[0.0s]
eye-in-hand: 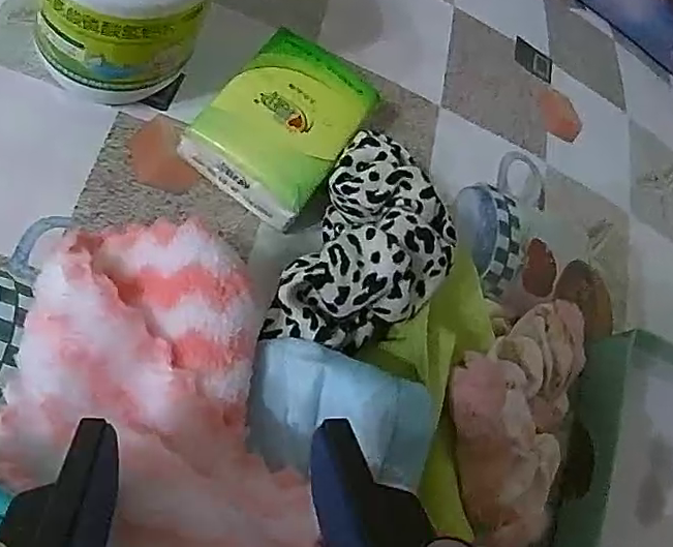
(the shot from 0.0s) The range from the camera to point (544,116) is 306 mm.
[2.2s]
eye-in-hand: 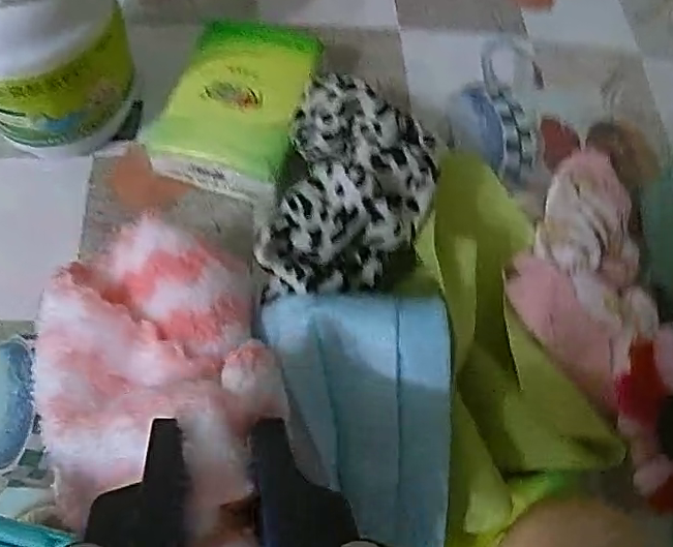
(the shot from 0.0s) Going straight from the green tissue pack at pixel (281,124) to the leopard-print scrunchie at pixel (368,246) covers 60 mm.
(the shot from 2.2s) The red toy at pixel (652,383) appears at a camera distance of 146 mm.
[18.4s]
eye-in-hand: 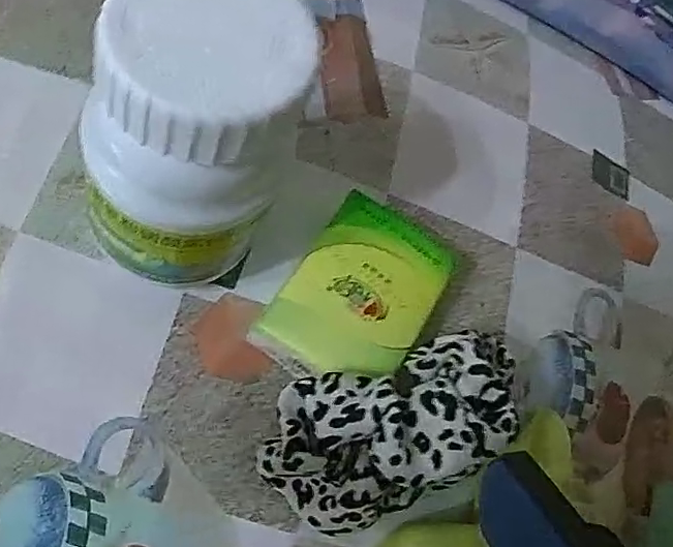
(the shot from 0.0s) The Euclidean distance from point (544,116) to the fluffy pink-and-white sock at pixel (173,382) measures 240 mm.
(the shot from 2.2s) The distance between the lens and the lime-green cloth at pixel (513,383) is 179 mm.
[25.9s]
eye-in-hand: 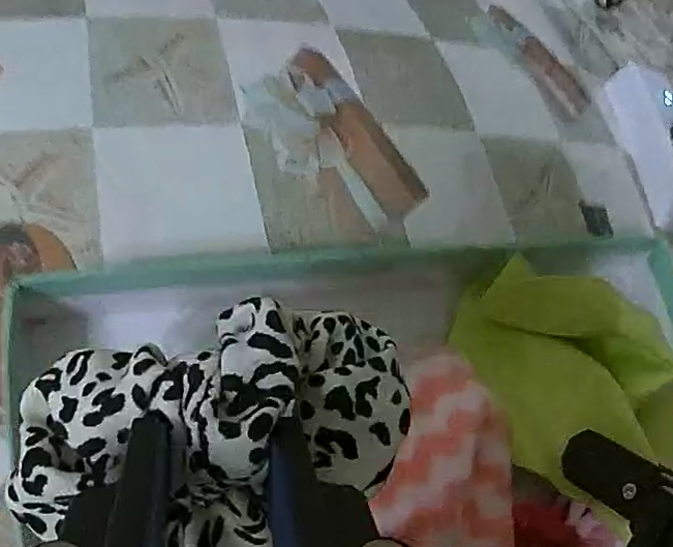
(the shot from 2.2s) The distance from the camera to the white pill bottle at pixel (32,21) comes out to 156 mm.
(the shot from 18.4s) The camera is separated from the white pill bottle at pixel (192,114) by 122 mm.
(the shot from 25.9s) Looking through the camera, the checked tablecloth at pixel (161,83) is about 254 mm away.
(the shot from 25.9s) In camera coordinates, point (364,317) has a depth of 233 mm.
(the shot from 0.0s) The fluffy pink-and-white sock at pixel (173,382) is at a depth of 147 mm.
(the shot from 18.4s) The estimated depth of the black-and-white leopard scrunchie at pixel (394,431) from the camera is 176 mm.
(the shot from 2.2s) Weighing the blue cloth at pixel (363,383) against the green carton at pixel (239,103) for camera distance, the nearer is the blue cloth.
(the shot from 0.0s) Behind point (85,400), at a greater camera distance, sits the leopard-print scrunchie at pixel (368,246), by 43 mm.
